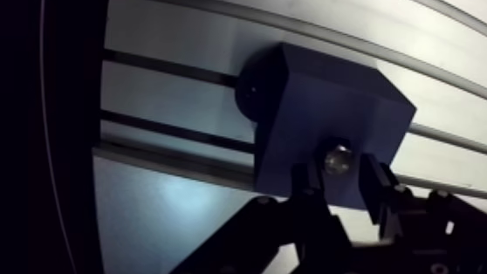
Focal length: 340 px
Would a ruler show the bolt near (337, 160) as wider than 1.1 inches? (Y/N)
N

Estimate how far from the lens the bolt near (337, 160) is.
Around 17.3 centimetres

